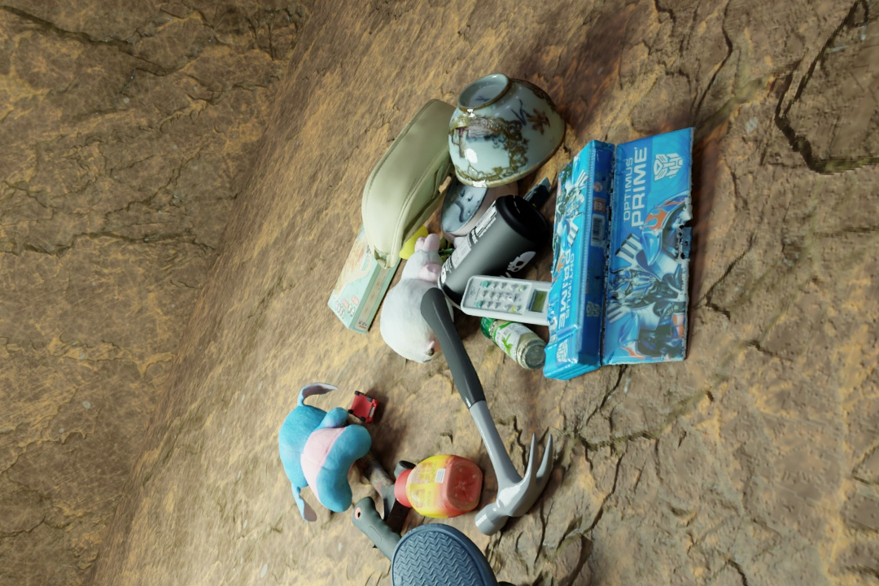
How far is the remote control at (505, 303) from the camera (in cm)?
87.0
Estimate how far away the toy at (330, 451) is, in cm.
112.4
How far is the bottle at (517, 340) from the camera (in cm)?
87.0
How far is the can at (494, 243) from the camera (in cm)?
93.9
